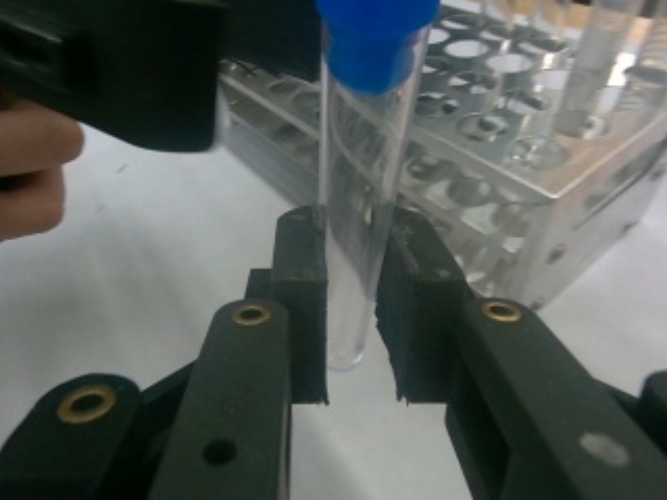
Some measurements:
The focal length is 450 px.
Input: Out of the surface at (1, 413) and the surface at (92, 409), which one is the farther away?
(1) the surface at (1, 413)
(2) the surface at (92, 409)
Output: (1) the surface at (1, 413)
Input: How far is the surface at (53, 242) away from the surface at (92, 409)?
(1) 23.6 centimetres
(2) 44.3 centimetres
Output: (1) 23.6 centimetres
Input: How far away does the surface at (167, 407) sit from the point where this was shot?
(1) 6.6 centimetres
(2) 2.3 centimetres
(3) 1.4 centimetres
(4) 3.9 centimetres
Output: (1) 6.6 centimetres
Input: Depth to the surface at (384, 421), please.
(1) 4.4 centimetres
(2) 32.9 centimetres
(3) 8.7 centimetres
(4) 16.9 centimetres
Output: (4) 16.9 centimetres
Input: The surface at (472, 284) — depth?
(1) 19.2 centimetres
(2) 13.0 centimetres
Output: (1) 19.2 centimetres
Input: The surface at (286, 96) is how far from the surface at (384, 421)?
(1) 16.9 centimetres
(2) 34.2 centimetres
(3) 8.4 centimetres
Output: (1) 16.9 centimetres
